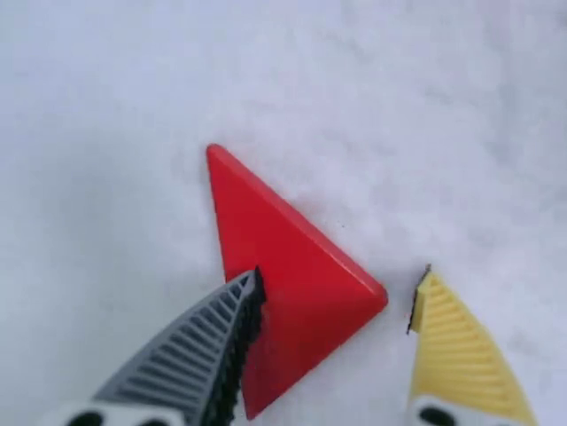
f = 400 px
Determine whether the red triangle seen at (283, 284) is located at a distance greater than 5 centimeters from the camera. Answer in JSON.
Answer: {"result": true}
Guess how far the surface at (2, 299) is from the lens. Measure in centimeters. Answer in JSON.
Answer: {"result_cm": 15.6}
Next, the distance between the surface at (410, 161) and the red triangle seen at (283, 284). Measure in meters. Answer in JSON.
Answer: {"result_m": 0.051}
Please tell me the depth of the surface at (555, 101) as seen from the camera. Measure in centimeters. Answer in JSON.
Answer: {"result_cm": 10.0}
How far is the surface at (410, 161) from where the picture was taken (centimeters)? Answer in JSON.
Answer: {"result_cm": 11.1}
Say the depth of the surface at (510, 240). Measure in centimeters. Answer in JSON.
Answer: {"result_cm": 11.2}
